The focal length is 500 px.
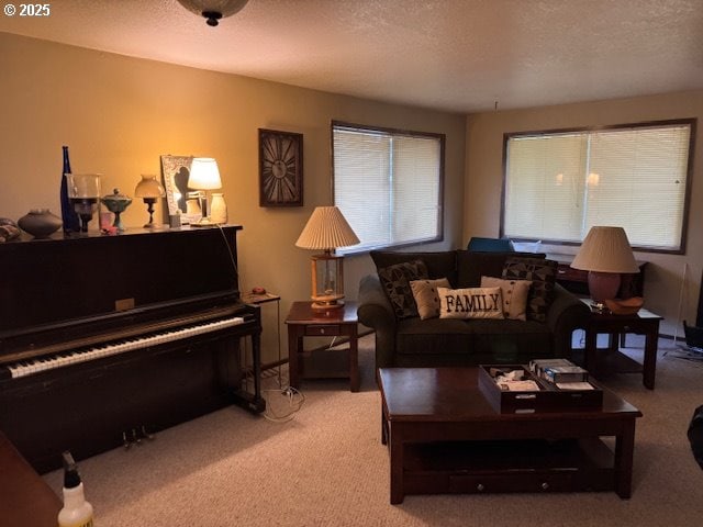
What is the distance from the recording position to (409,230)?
554cm

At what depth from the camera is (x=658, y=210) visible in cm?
484

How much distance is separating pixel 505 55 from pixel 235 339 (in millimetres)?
2578

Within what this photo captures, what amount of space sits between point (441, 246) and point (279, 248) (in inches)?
99.9

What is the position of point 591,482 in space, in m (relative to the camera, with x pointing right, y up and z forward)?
(1.13, -1.03, 2.34)

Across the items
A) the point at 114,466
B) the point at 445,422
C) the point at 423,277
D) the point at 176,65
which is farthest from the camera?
the point at 423,277

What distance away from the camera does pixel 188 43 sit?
2.81 meters

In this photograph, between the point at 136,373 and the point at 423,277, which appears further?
the point at 423,277

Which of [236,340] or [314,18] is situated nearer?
[314,18]

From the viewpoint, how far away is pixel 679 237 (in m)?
4.73

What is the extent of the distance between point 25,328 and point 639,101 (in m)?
5.29

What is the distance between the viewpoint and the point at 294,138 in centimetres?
408

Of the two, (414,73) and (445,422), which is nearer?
(445,422)

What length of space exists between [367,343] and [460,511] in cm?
248

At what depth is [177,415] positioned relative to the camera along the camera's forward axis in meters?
3.10

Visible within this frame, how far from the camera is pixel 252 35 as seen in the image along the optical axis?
2.68 metres

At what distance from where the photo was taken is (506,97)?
4781 mm

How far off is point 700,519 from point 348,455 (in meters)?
1.64

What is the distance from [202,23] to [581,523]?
291 centimetres

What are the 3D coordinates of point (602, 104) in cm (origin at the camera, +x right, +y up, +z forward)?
(253, 160, 502)

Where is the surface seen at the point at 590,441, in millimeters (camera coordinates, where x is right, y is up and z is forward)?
(1237, -924, 2578)

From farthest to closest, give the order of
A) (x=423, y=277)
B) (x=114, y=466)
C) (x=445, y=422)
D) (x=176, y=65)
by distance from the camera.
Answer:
(x=423, y=277), (x=176, y=65), (x=114, y=466), (x=445, y=422)

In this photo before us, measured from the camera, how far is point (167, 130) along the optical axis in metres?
3.29
